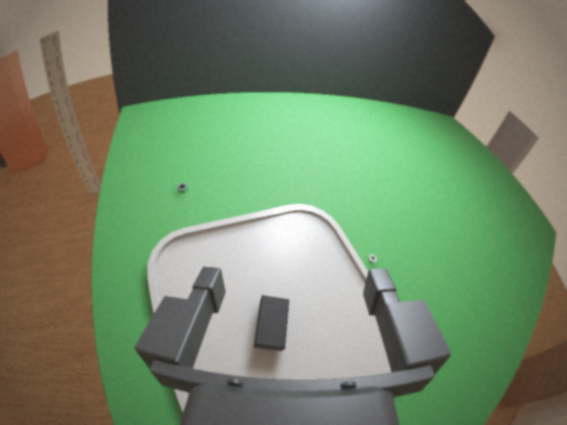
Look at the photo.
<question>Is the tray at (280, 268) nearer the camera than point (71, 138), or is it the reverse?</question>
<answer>The tray at (280, 268)</answer>
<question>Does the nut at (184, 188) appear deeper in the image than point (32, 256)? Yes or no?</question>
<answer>No</answer>
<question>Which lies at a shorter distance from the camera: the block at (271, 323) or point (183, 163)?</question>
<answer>The block at (271, 323)</answer>
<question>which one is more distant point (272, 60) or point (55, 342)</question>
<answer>Point (55, 342)</answer>
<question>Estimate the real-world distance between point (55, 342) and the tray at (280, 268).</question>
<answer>1419 millimeters</answer>
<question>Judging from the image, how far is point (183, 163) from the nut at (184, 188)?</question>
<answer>63 millimeters</answer>
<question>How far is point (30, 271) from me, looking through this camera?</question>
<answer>851 millimeters</answer>
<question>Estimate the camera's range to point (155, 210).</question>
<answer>269 millimeters</answer>
